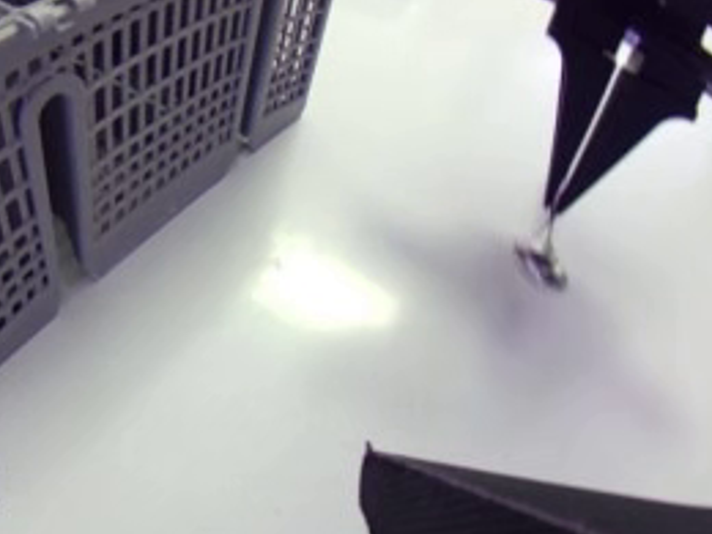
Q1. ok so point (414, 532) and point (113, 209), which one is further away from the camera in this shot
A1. Farther: point (113, 209)

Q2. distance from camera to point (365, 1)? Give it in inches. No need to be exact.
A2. Close to 16 inches.

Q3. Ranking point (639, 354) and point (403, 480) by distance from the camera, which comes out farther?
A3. I'd go with point (639, 354).

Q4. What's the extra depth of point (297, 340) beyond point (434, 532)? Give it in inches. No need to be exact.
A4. Close to 6 inches.

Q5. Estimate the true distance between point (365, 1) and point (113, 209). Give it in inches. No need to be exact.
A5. Best guess: 11 inches.

